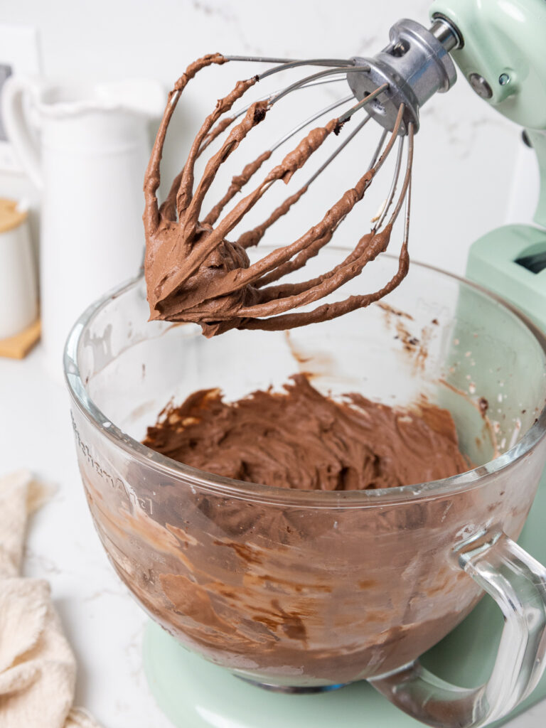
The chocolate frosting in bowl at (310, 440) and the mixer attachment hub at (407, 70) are 0.285 metres apart.
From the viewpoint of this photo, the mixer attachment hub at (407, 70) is 0.491 metres away.
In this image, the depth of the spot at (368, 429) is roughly 0.732 metres.
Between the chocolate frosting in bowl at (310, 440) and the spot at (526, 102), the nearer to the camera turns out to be the spot at (526, 102).
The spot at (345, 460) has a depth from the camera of 0.708 metres.
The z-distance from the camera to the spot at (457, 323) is 0.671 metres.
